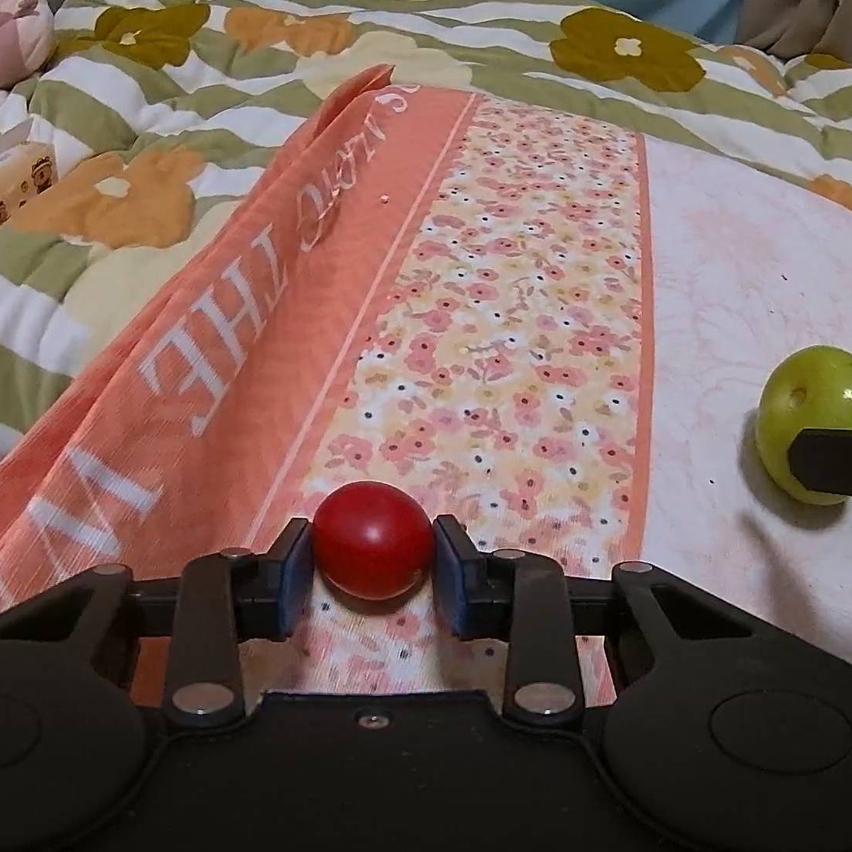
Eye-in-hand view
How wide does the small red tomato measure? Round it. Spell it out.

Three centimetres

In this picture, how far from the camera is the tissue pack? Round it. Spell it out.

Fifty-three centimetres

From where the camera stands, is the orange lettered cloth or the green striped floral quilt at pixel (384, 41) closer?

The orange lettered cloth

